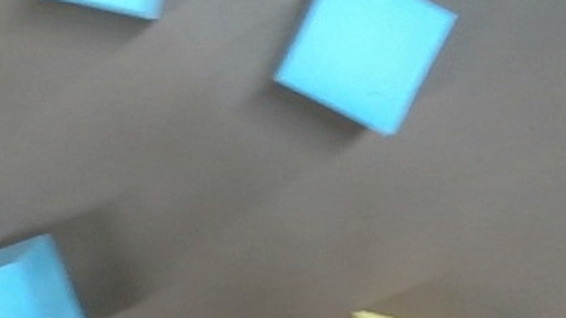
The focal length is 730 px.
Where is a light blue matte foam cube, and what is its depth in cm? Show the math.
Location: (367, 43)
Endpoints: (304, 17), (425, 77)
Size in the image = sqrt((425 - 304)**2 + (77 - 17)**2) = 135 px
Physical size ~ 6.2 cm
Depth = focal length * physical size / size in the image = 730 * 6.2 / 135 = 33.5 cm
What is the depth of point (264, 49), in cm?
38.6
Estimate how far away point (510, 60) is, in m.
0.39
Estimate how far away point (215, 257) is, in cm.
40.8
